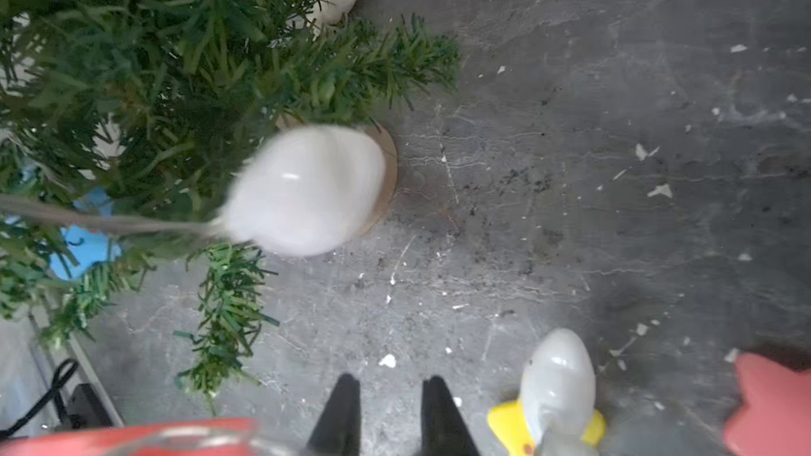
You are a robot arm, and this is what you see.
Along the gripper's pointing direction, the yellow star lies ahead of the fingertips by 0.075 m.
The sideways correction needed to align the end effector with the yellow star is 0.061 m to the right.
